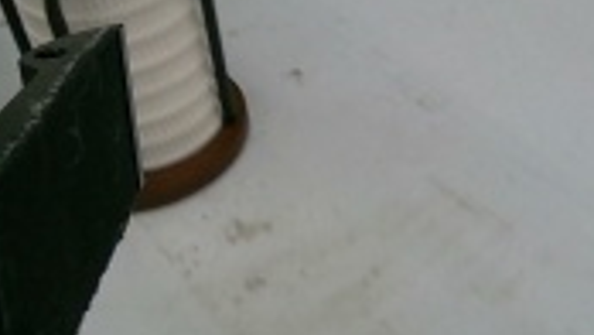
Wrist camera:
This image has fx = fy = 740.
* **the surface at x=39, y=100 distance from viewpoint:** 87 mm
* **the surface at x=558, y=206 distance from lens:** 328 mm
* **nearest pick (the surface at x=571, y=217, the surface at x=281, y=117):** the surface at x=571, y=217
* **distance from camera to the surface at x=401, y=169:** 357 mm
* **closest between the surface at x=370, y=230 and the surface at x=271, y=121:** the surface at x=370, y=230
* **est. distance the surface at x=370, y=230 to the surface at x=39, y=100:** 254 mm
